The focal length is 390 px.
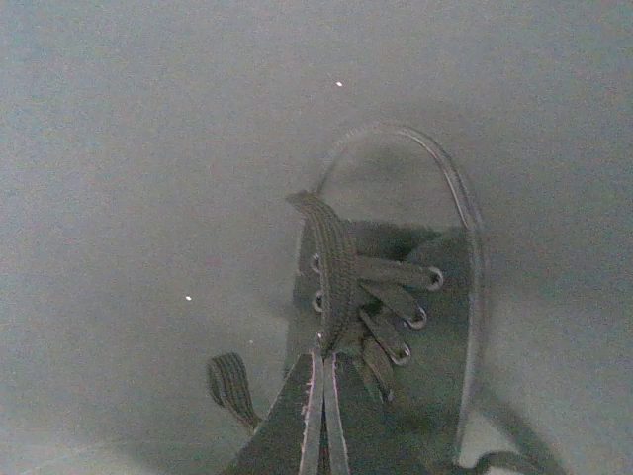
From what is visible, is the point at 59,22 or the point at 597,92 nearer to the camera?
the point at 597,92

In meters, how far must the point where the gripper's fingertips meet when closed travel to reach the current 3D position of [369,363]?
0.066

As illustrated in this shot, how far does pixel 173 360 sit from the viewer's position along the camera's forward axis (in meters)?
0.224

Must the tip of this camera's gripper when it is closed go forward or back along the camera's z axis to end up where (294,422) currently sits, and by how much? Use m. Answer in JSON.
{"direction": "back", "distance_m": 0.030}

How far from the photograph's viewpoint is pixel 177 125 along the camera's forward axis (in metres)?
0.252

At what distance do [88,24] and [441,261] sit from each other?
31.0 centimetres

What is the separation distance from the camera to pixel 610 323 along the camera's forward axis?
171 mm

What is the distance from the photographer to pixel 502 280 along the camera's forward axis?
0.608 ft

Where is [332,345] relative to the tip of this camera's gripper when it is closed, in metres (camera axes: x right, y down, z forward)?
(0.002, -0.007, 0.001)

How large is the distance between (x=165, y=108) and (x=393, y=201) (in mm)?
170

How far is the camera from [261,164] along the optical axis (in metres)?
0.231

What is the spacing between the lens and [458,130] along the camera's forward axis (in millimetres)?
204

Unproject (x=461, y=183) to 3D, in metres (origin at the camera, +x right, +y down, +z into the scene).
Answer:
(0.076, -0.028, 0.198)

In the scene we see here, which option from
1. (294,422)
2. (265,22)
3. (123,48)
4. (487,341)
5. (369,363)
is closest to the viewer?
(294,422)

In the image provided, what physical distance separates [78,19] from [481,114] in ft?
0.991

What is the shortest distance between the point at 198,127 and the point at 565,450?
0.850ft

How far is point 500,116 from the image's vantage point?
0.653 ft

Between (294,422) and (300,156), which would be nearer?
(294,422)

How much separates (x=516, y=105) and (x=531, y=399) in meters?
0.144

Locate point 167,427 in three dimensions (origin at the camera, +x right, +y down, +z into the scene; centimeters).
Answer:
(-8.2, 10.7, 21.8)

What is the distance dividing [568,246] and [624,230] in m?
0.025

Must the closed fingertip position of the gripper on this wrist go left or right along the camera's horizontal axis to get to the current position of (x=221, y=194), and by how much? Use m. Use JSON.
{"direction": "left", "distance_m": 0.058}

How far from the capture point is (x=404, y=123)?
0.212 metres

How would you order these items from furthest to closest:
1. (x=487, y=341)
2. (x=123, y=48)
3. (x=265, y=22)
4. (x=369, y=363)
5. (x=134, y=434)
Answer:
(x=123, y=48)
(x=265, y=22)
(x=134, y=434)
(x=487, y=341)
(x=369, y=363)

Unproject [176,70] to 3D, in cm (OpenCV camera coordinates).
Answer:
(-9.2, -11.4, 26.0)

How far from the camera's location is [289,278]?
0.213 metres

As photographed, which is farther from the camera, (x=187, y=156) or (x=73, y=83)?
(x=73, y=83)
